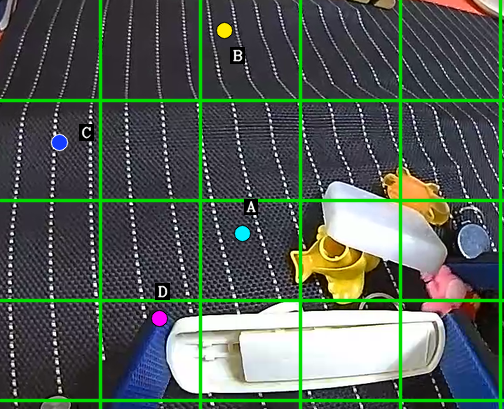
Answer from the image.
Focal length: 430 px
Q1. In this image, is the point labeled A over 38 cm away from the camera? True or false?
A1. False.

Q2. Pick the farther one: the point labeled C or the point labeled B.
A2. The point labeled B.

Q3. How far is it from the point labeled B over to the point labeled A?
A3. 17.5 cm.

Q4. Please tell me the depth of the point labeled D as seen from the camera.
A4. 11.1 cm.

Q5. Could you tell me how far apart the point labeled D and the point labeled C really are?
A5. 14.2 cm.

